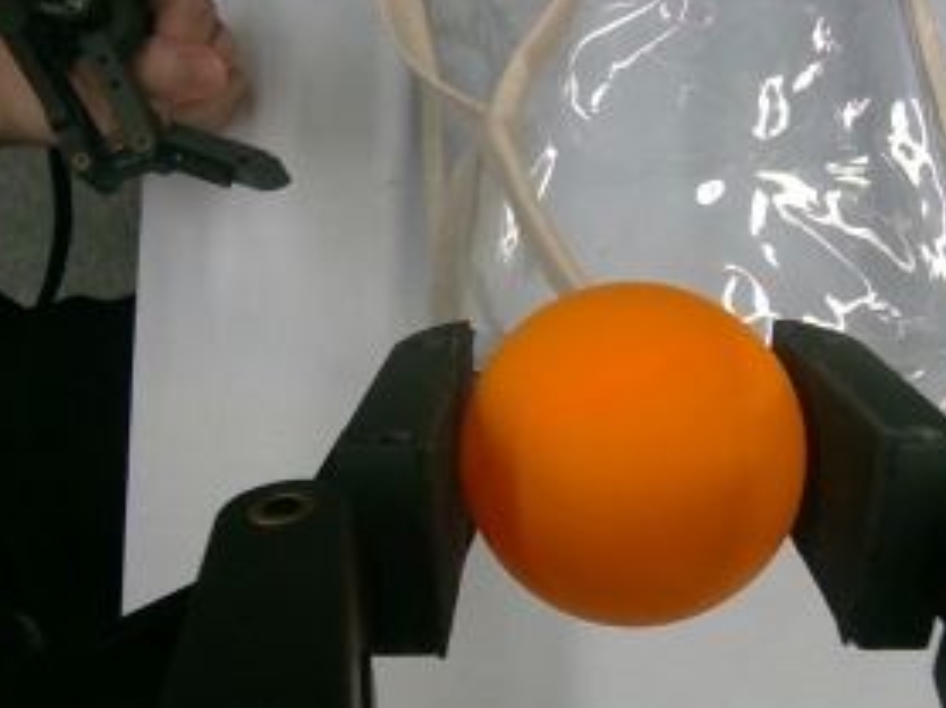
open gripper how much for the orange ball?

4.3cm

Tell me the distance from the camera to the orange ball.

8.6cm

